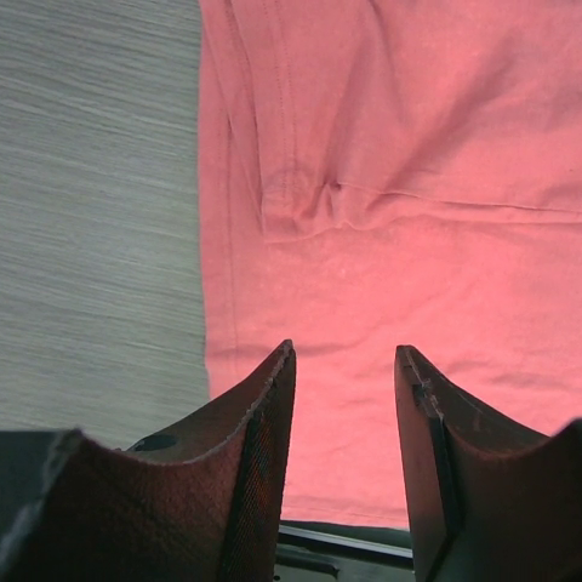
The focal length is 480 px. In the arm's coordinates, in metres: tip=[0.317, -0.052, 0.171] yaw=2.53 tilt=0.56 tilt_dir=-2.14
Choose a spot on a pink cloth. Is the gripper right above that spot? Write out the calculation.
Pink cloth: pixel (494, 184)
Spot straight below the gripper: (356, 244)
Gap right in the picture ~ 0.079 m
Gap up in the picture ~ 0.039 m
Picture right, in the arm's axes = (cos(yaw), sin(yaw)) = (cos(2.53), sin(2.53)) = (-0.819, 0.574)
Picture up, in the arm's axes = (-sin(yaw), cos(yaw)) = (-0.574, -0.819)
Move = gap right * picture right + gap up * picture up = 0.079 * (-0.819, 0.574) + 0.039 * (-0.574, -0.819) = (-0.087, 0.013) m
New position = tip + move = (0.317, -0.052) + (-0.087, 0.013) = (0.230, -0.039) m
Length of the move = sqrt((-0.087)**2 + 0.013**2) = 0.088 m
Lined up (within 0.02 m)? 0.088 >= 0.02, so no
